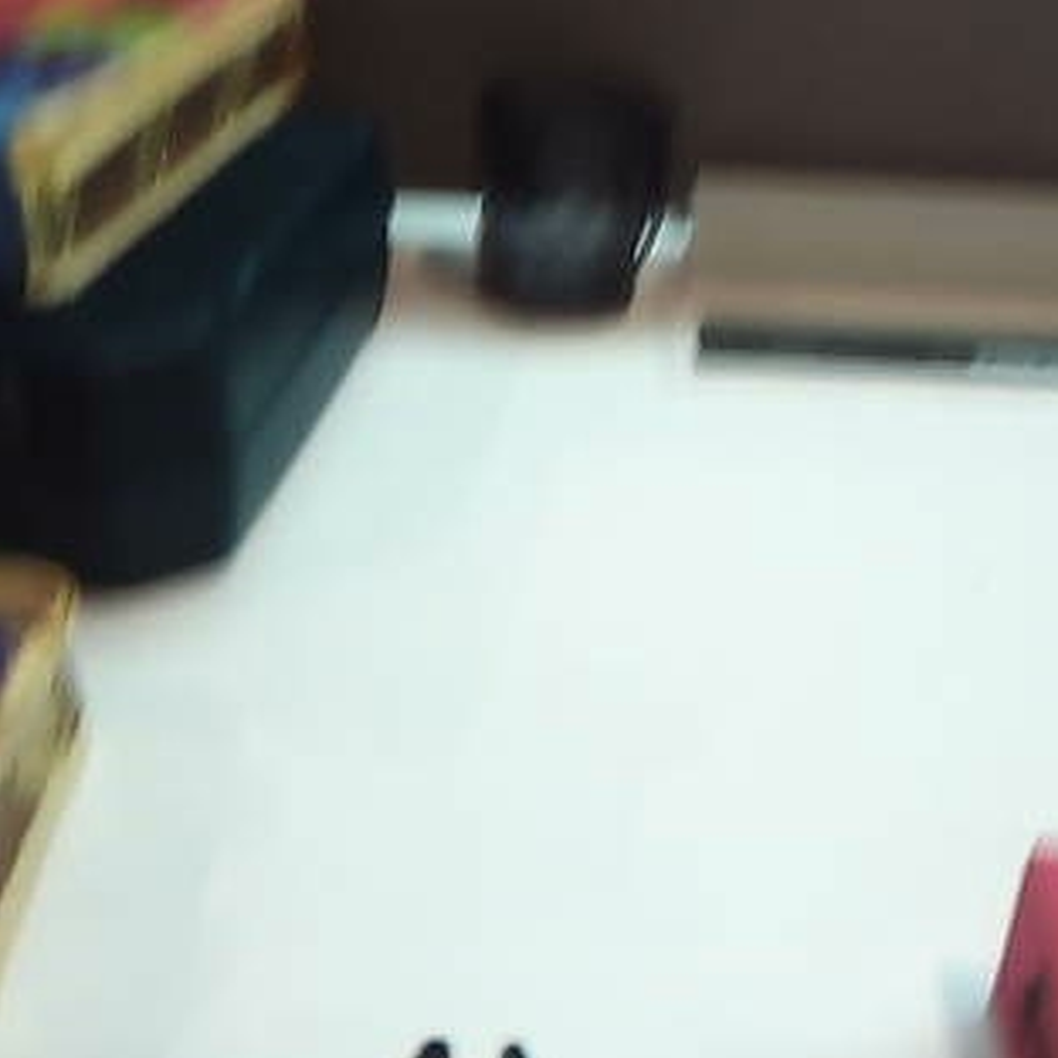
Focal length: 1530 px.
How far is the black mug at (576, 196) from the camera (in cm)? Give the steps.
Real size ≈ 8.3 cm
Edge pixels: (486, 196), (666, 196)
Apparent size = 666 - 486 = 180 px
Depth = focal length × real size / apparent size = 1530 × 8.3 / 180 = 70.6 cm
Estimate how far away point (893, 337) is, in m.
0.71
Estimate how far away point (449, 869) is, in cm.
38.9
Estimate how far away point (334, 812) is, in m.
0.41
